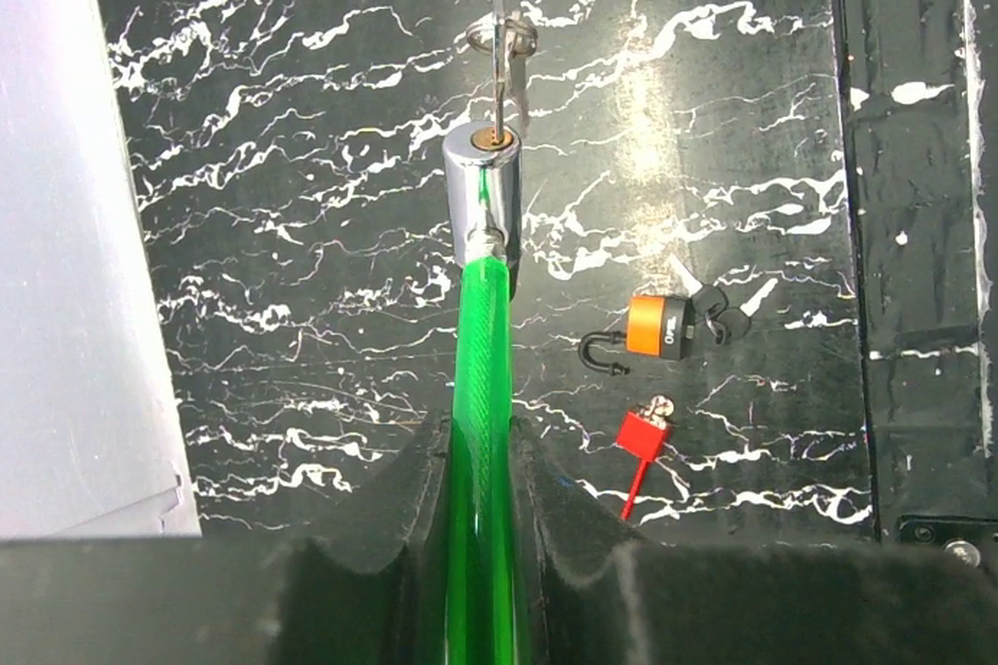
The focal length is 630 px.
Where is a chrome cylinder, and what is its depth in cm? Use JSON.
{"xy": [480, 159], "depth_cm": 16.1}
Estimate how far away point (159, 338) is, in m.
0.729
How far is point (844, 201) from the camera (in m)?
0.412
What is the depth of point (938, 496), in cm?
41.6
